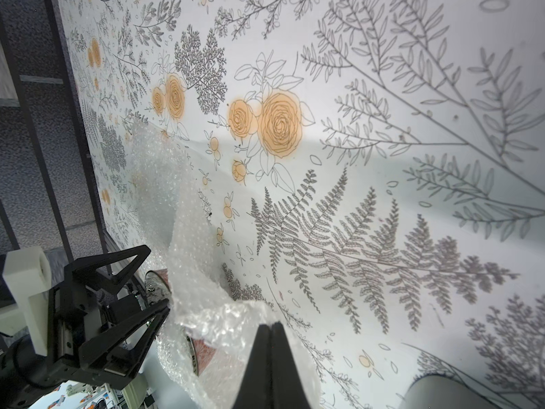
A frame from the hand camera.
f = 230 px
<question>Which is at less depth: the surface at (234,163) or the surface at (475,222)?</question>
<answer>the surface at (475,222)</answer>
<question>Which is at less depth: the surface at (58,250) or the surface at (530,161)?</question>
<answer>the surface at (530,161)</answer>
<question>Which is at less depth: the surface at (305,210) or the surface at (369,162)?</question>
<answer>the surface at (369,162)</answer>
